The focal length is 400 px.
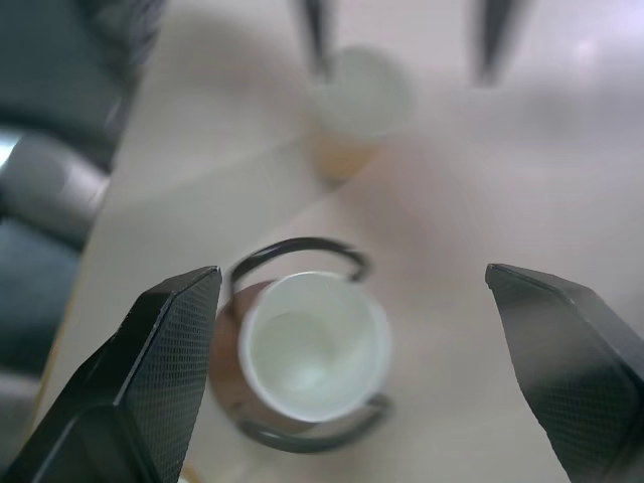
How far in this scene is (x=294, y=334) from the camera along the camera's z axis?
0.284 metres

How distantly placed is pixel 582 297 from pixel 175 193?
0.935ft

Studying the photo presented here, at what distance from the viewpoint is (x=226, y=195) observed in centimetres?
31.3

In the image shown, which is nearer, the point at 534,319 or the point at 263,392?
the point at 534,319

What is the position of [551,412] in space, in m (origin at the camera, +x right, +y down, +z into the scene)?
(0.045, 0.033, 0.075)

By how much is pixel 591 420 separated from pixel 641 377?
0.040ft

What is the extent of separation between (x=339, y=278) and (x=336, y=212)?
11.6cm

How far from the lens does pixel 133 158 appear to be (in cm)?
30.6

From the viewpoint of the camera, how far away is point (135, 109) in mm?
318

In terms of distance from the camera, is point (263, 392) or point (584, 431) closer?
point (584, 431)

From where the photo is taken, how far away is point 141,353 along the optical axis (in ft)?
0.203

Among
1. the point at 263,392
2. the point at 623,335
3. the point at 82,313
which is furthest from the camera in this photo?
the point at 82,313

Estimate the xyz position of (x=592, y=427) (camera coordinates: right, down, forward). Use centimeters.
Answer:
(4.6, 3.1, 6.5)

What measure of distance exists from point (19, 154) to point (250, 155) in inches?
8.97

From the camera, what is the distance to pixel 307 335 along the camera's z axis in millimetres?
286

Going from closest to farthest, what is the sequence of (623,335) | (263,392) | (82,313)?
(623,335) < (263,392) < (82,313)

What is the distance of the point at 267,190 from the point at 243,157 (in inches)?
1.37

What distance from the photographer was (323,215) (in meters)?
0.324

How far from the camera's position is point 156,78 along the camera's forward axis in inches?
12.96

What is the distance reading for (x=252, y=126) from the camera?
33.5 centimetres

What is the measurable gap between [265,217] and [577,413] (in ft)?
0.866

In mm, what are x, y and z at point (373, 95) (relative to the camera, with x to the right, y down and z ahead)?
(41, -104, 282)

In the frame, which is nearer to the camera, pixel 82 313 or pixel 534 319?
pixel 534 319
